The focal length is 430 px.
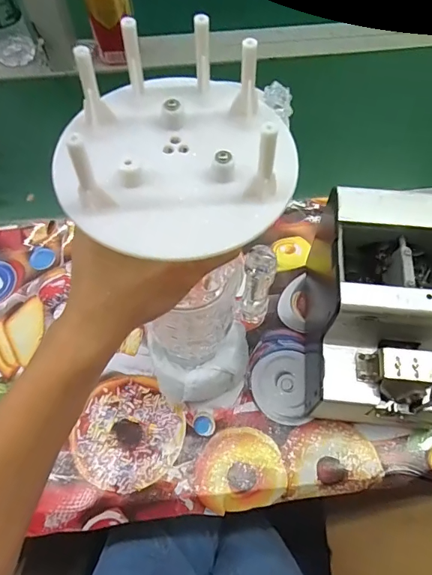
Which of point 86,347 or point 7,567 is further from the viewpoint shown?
point 7,567

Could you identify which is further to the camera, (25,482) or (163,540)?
(163,540)

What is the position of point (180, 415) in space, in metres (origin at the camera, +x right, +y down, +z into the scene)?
(-0.036, 0.130, 0.435)

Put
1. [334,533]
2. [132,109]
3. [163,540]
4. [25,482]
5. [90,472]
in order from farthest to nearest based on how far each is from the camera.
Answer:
[334,533] → [163,540] → [90,472] → [25,482] → [132,109]

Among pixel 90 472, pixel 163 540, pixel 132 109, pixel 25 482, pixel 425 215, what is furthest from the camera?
pixel 163 540

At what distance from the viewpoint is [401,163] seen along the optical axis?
58.4 centimetres

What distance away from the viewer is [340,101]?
619mm

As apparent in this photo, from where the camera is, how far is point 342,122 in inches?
24.02

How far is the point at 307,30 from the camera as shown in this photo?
75.4 cm

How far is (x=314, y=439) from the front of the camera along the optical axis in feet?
1.385

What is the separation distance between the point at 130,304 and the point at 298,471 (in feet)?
0.902

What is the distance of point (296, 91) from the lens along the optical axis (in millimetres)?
630

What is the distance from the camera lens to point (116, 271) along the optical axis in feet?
0.724

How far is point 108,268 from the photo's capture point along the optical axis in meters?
0.220

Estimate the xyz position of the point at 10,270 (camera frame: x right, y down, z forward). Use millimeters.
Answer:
(-250, -21, 523)

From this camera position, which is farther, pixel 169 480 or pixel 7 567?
pixel 169 480

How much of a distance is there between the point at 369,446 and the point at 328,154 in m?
0.394

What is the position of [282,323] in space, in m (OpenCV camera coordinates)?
(0.074, 0.040, 0.480)

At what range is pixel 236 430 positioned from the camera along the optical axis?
425 millimetres

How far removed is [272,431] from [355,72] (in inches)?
21.63

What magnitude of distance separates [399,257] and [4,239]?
18.29 inches

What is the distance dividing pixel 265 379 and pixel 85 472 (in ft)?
0.652

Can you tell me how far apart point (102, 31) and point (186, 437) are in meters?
0.596
